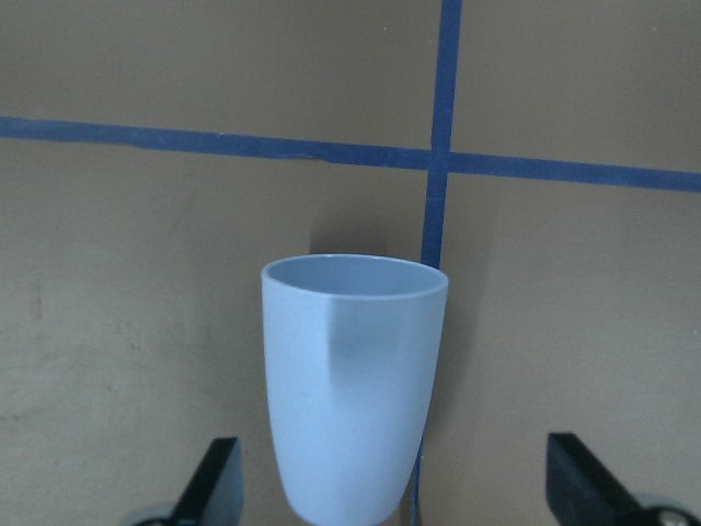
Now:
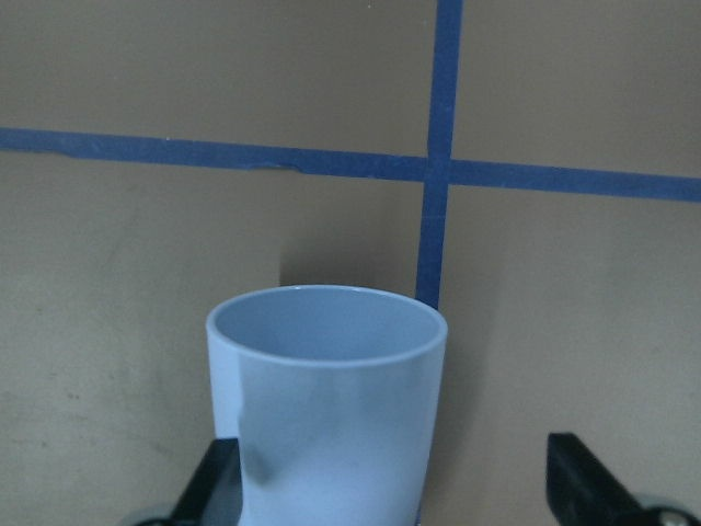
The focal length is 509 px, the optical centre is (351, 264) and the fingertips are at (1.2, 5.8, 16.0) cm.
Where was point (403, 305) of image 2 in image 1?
[412, 268]
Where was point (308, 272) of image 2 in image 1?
[333, 245]
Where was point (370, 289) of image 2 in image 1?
[386, 257]
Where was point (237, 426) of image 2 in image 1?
[286, 353]
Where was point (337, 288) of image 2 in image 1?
[359, 257]
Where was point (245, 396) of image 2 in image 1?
[296, 327]
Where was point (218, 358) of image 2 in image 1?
[272, 299]
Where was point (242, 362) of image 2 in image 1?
[295, 299]
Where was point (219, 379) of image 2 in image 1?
[276, 316]
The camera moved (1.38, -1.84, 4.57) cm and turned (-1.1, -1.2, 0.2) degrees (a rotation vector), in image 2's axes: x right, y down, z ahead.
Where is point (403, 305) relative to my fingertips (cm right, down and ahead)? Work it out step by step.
Match in image 1: (412, 268)
Lens distortion: small
Without the rotation = (412, 268) rotated by (1.1, 1.2, -0.2) degrees = (423, 258)
Shift in y = 258 − 305 = -47 px
Pixels from centre = 258 − 264 = -6 px
Depth = (focal length × move down − pixels from centre × move ahead) / shift = (509 × (-1.84) − (-6) × 4.57) / (-47) = (-936.56 − (-27.42)) / (-47) = -909.14 / (-47) = 19.3 cm
Right of the camera = (x − centre x) × depth / focal length = (403 − 351) × 19.3 / 509 = 2.0 cm
Down from the camera = (y − centre y) × depth / focal length = (305 − 264) × 19.3 / 509 = 1.6 cm
Offset = (right, down, depth) − fingertips = (2.0, 1.6, 19.3) − (1.2, 5.8, 16.0) = (0.8, -4.2, 3.3) cm
Between the fingers? no
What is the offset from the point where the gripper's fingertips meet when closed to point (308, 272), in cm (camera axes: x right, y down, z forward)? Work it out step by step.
Match in image 1: (333, 245)
Lens distortion: small
Without the rotation = (333, 245) rotated by (1.1, 1.2, -0.2) degrees = (344, 235)
Shift in y = 235 − 272 = -37 px
Pixels from centre = 235 − 264 = -29 px
Depth = (focal length × move down − pixels from centre × move ahead) / shift = (509 × (-1.84) − (-29) × 4.57) / (-37) = (-936.56 − (-132.53)) / (-37) = -804.03 / (-37) = 21.7 cm
Right of the camera = (x − centre x) × depth / focal length = (308 − 351) × 21.7 / 509 = -1.8 cm
Down from the camera = (y − centre y) × depth / focal length = (272 − 264) × 21.7 / 509 = 0.3 cm
Offset = (right, down, depth) − fingertips = (-1.8, 0.3, 21.7) − (1.2, 5.8, 16.0) = (-3.0, -5.5, 5.7) cm
Between the fingers? no
